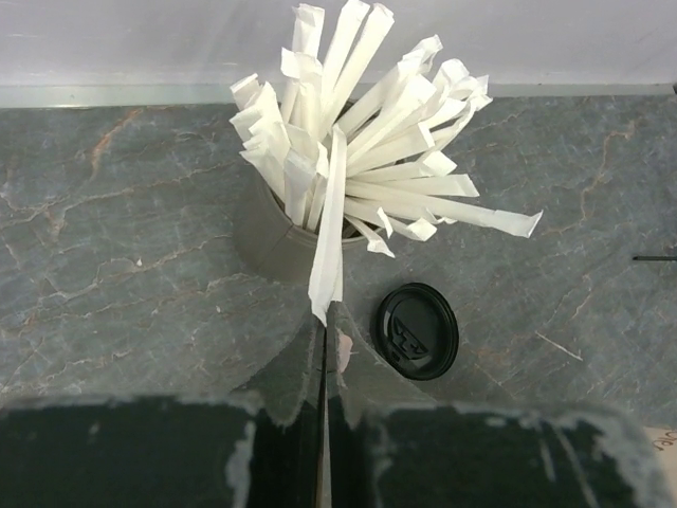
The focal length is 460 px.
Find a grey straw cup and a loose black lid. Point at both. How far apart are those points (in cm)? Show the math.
Grey straw cup: at (271, 235), depth ~ 32.8 cm
Loose black lid: at (418, 331), depth ~ 45.3 cm
Offset in the image plane ~ 15.7 cm
Depth offset = 45.3 - 32.8 = 12.5 cm
Total distance = sqrt(offset in the image plane**2 + depth offset**2) = sqrt(15.7**2 + 12.5**2) = 20.1 cm
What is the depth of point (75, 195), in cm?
39.7
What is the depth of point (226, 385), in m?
0.40
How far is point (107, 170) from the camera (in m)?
0.41
